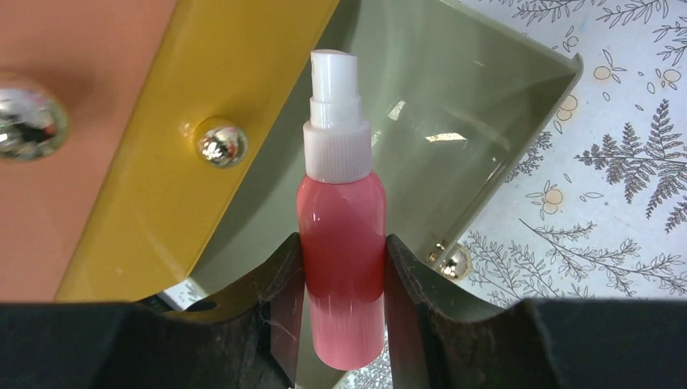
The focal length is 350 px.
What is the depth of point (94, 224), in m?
0.14
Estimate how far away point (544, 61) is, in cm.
15.1
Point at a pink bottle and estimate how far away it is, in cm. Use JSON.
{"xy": [342, 198], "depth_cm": 11.2}
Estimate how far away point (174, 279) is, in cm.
20.3
